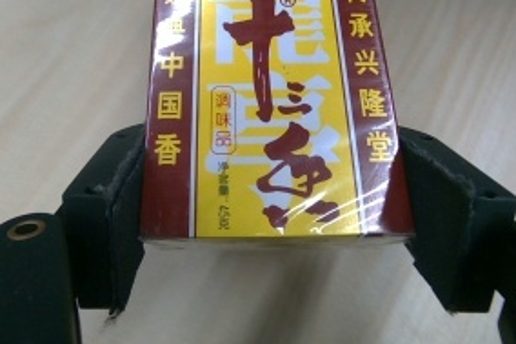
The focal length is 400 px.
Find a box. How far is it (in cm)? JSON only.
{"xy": [275, 164], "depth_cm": 7.7}
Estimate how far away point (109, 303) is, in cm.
7.0
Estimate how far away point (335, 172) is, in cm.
7.7
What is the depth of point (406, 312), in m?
0.125
